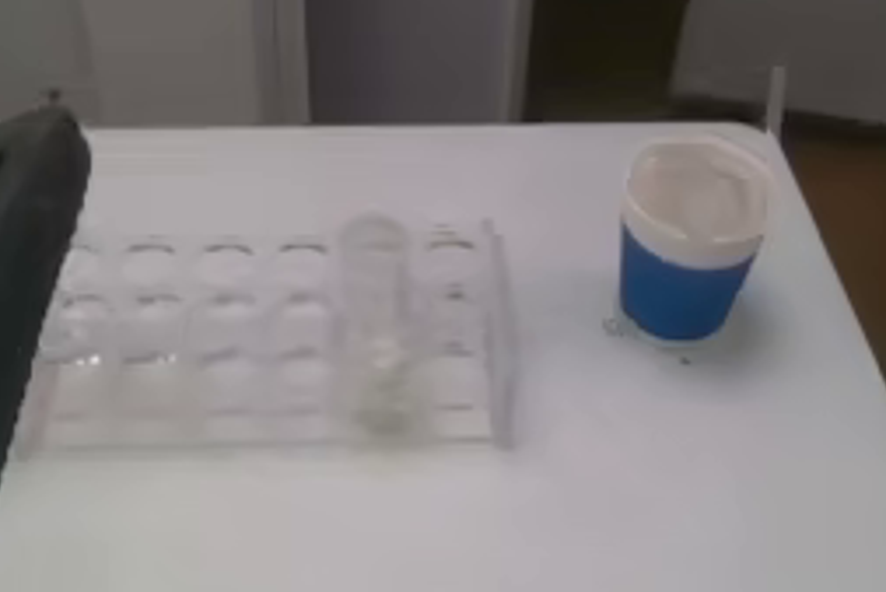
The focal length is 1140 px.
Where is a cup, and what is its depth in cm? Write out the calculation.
Position in the image: (698, 180)
Opposite edges: (680, 342), (703, 137)
Size in the image = √((703 − 680)² + (342 − 137)²) = 206 px
Actual size ≈ 10.6 cm
Distance = focal length × actual size / size in the image = 1140 × 10.6 / 206 = 58.7 cm
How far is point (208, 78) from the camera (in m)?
1.36
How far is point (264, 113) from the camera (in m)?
1.28
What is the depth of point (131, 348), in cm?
53.7
